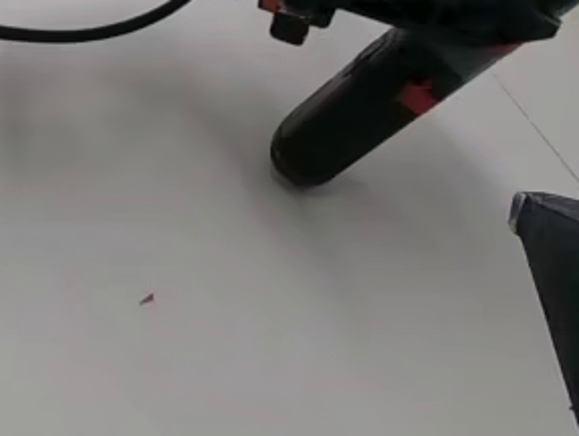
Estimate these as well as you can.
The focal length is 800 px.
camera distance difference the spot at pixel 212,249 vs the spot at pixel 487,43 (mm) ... 64
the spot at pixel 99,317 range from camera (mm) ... 306
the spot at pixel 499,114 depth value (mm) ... 427
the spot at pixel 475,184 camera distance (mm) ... 390
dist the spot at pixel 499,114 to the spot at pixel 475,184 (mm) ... 56
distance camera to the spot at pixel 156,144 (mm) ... 360
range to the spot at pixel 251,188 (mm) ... 358
